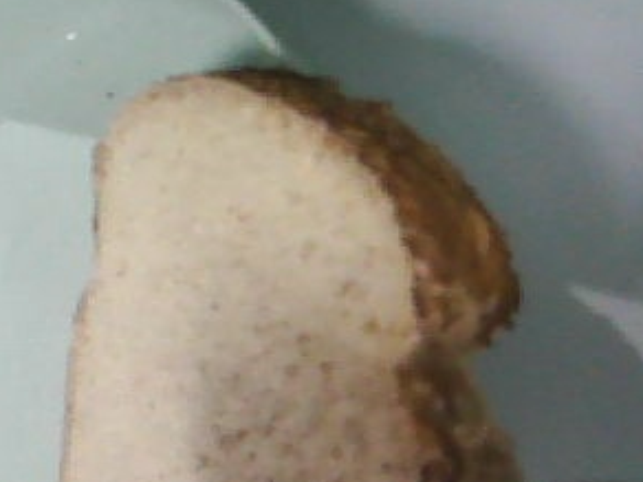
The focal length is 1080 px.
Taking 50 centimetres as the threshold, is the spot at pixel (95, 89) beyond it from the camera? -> No.
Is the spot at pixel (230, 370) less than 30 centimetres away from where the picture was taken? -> Yes.
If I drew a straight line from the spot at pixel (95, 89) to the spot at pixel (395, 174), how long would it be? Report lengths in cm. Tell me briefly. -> Close to 11.2 centimetres.
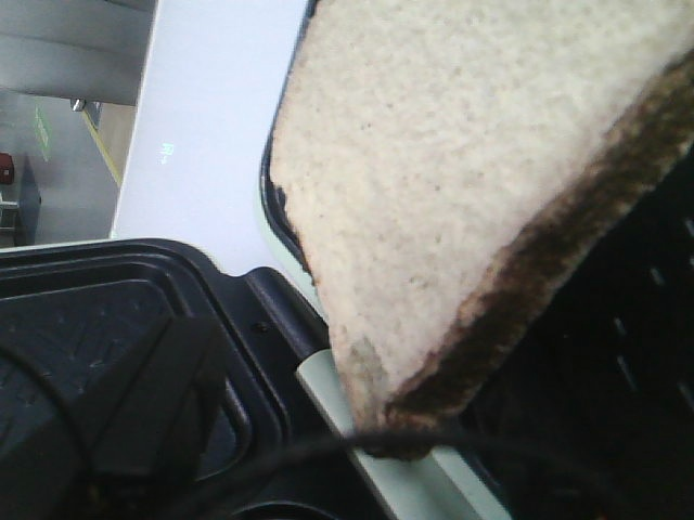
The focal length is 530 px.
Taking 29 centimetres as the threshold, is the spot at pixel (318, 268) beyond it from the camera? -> No.
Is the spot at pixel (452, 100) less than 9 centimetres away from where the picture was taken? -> No.
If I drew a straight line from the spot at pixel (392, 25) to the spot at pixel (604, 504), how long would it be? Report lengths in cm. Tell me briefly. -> Close to 12.5 centimetres.
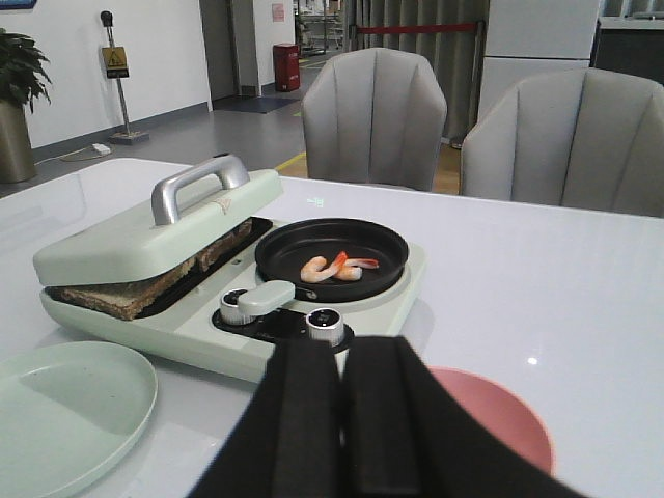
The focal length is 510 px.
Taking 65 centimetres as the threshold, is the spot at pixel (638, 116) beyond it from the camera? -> Yes.
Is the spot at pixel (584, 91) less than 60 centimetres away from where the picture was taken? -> No.
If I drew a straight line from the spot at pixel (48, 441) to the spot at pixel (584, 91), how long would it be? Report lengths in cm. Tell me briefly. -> Close to 127.5 centimetres.
